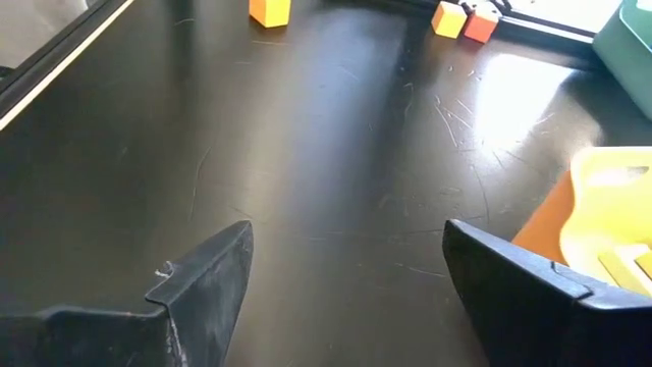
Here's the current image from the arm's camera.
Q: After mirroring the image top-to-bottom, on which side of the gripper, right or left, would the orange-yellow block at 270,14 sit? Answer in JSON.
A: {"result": "left"}
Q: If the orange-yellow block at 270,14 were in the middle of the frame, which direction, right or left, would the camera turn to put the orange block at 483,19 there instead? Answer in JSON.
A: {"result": "right"}
